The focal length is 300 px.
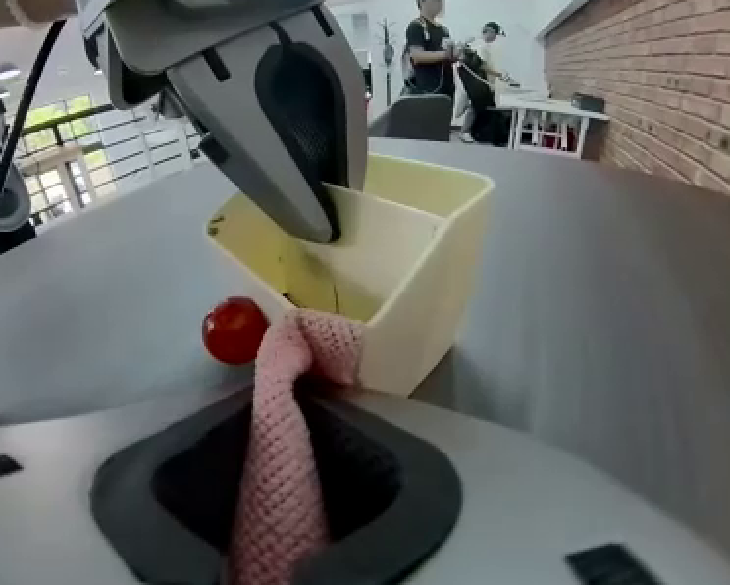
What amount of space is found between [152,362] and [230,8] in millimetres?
210

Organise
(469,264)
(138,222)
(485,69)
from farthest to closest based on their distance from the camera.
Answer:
(485,69) → (138,222) → (469,264)

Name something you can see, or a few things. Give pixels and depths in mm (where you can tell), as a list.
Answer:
- pink knitted cloth (271, 499)
- small red ball (234, 332): 114 mm

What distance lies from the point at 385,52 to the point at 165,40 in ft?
17.46

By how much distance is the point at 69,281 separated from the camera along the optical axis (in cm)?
22.4

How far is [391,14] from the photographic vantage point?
11.307 ft

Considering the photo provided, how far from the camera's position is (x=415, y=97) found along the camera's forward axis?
104.5 cm

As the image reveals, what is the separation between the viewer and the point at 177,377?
16.5 centimetres

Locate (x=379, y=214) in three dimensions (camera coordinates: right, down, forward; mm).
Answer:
(8, -36, 136)

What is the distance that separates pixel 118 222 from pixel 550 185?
0.67m

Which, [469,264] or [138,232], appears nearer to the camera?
[469,264]

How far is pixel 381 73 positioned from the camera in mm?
4081

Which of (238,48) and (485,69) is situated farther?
(485,69)

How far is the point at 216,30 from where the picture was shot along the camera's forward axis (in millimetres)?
64

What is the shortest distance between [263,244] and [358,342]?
0.315 feet

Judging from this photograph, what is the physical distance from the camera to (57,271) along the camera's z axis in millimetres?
236

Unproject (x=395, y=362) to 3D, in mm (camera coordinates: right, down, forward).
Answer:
(14, 31, 134)

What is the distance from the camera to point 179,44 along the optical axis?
0.187 feet
